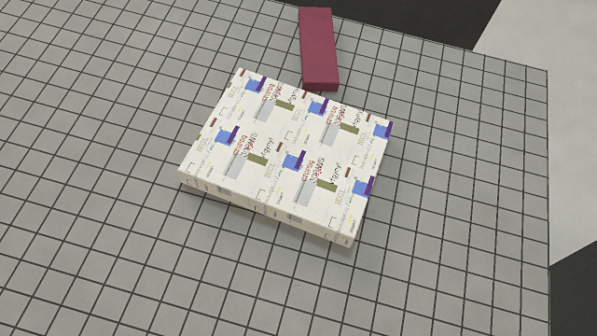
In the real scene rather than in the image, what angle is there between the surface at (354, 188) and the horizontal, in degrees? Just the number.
0
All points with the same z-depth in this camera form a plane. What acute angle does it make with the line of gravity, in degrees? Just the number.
60
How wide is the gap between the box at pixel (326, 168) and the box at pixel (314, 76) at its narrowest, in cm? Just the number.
1.6
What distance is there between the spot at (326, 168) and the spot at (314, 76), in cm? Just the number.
10.9
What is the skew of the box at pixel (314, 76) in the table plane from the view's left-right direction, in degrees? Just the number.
87
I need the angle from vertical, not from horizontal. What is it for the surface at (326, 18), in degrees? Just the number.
90
